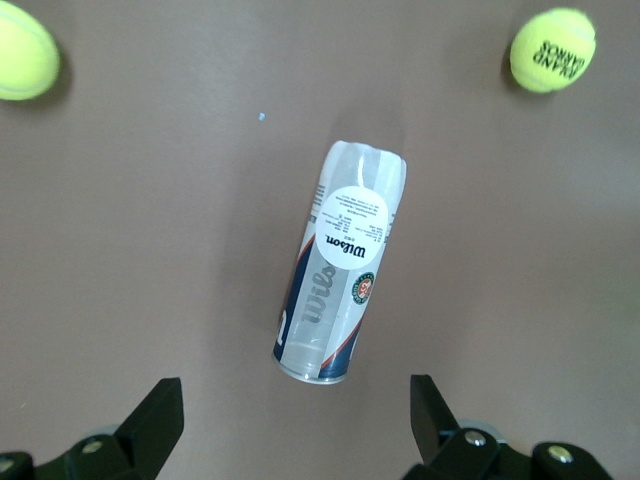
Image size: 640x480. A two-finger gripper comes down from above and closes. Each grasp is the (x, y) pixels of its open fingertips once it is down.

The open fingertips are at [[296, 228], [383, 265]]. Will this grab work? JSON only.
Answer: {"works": true}

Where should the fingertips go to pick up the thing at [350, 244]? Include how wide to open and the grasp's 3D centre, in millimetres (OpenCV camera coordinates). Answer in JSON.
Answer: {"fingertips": [[289, 251], [381, 273]], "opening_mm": 90, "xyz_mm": [13, 19, 356]}

